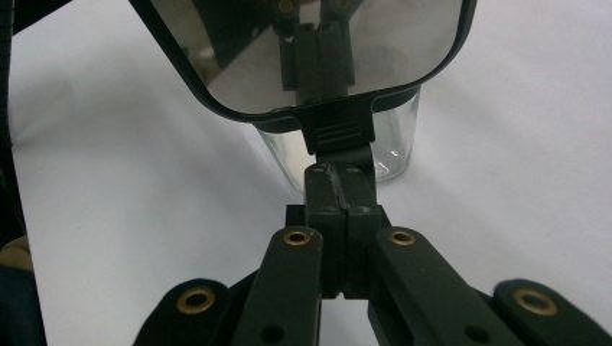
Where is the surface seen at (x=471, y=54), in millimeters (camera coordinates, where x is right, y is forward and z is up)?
(110, 207, 79)

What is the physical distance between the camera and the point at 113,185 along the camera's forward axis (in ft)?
0.745

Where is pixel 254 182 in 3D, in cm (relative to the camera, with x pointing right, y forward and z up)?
(-3.2, 19.9, -0.6)

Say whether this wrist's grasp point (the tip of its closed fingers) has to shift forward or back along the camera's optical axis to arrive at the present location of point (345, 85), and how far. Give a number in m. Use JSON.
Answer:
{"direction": "back", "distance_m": 0.027}

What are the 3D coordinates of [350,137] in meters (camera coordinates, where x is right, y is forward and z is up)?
(0.014, 0.099, 0.011)

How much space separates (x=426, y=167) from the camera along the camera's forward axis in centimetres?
17.6

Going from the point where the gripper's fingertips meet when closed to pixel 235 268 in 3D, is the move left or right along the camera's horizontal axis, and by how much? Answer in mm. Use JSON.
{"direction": "left", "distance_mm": 47}

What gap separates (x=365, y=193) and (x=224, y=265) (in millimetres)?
119

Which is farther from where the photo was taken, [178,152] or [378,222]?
[178,152]

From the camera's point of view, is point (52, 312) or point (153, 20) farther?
point (52, 312)

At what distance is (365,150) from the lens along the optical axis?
0.328ft

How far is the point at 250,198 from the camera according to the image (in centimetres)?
19.3

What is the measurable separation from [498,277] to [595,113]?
0.354 feet

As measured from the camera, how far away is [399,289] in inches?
2.30

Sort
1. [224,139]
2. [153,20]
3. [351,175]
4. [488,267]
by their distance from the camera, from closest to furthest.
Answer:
[153,20]
[351,175]
[488,267]
[224,139]

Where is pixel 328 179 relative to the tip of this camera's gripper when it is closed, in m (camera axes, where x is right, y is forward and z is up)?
(-0.002, -0.019, 0.004)

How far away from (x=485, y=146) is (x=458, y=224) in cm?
5.0

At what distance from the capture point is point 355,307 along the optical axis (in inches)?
5.90

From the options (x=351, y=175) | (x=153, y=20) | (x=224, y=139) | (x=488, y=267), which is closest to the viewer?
(x=153, y=20)

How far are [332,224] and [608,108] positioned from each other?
0.185 meters

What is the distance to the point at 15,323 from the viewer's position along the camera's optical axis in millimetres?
198

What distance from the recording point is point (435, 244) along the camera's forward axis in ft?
0.509

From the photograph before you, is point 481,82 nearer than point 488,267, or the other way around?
point 488,267

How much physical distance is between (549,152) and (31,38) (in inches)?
20.08

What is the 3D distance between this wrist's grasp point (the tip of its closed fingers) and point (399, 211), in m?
0.070

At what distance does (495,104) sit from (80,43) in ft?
1.287

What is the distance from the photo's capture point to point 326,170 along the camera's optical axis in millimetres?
98
